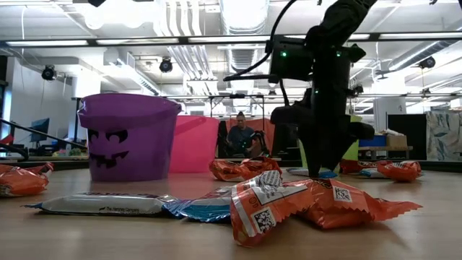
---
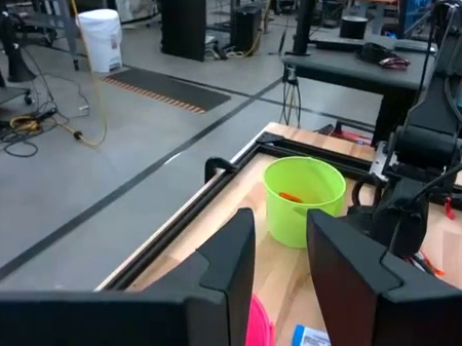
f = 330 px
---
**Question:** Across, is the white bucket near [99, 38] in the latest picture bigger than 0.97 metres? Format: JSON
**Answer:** {"estimate": false}

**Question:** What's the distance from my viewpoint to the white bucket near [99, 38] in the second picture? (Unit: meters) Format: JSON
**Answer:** {"estimate_m": 3.66}

